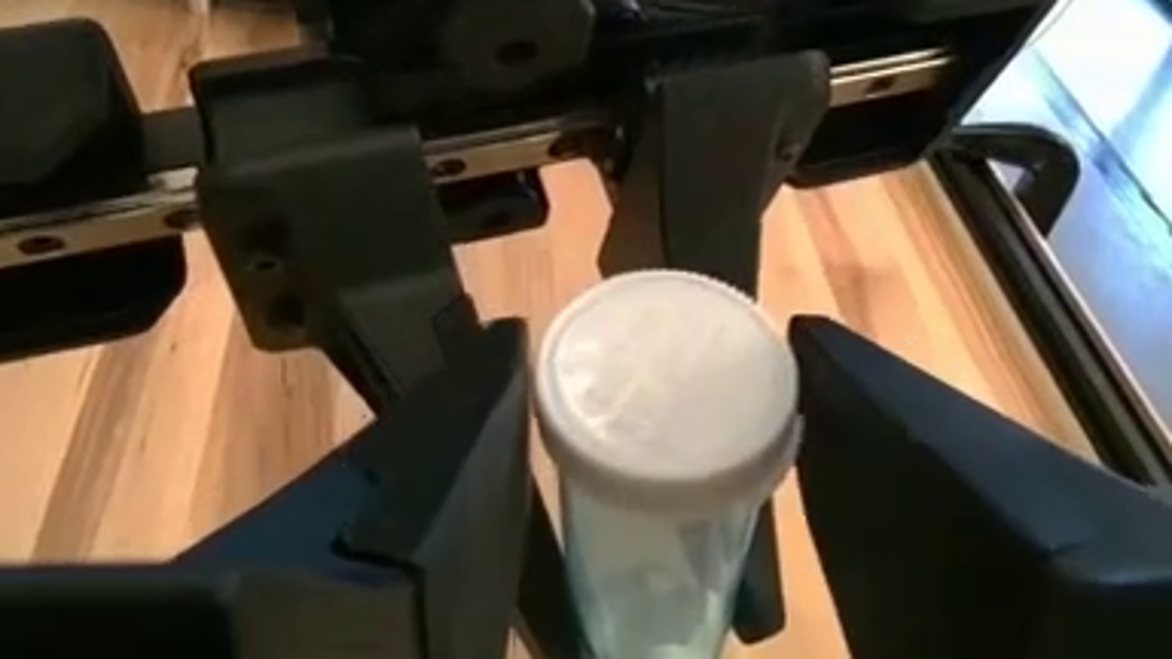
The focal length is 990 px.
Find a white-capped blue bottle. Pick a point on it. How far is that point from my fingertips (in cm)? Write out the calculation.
Where the fingertips would meet: at (679, 356), depth ≈ 10.9 cm
White-capped blue bottle: at (666, 373), depth ≈ 9.7 cm
Forward = object depth - fingertip depth = 9.7 - 10.9 = -1.2 cm
Right of the fingertips ≈ -0.2 cm
Down from the fingertips ≈ 0.0 cm
Straight-line distance = √(forward² + right² + down²) = √((-1.2)² + (-0.2)² + 0.0²) = 1.2 cm
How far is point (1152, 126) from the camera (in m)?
2.470
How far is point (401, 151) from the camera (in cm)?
13.9
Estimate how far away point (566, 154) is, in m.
0.165
